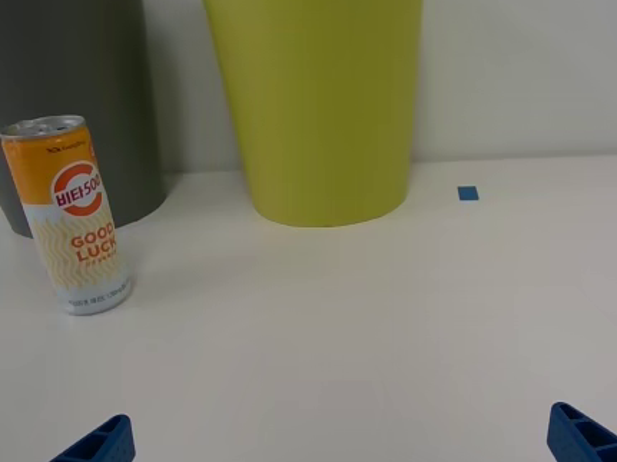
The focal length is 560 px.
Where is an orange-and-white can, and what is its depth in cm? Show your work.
Pixel: (56, 173)
Edges: (39, 119), (102, 310)
Size in pixels = √((102 − 39)² + (310 − 119)²) = 201 px
Physical size ≈ 14.0 cm
Depth = focal length × physical size ÷ size in pixels = 560 × 14.0 ÷ 201 = 39.0 cm
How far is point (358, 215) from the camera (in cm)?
52.0
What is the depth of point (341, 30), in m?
0.433
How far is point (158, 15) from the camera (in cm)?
60.1
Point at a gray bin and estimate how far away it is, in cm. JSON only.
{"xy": [86, 40], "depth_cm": 46.9}
